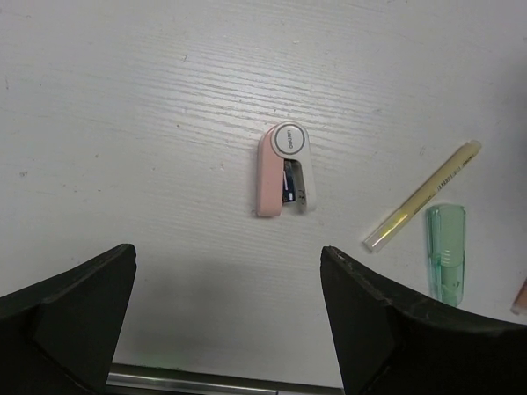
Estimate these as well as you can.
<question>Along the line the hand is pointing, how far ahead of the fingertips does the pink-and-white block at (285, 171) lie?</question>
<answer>96 mm</answer>
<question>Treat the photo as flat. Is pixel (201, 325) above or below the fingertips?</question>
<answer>Below</answer>
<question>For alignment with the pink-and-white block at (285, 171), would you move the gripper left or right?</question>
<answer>Right</answer>
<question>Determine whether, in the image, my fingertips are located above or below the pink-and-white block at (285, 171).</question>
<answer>Below</answer>
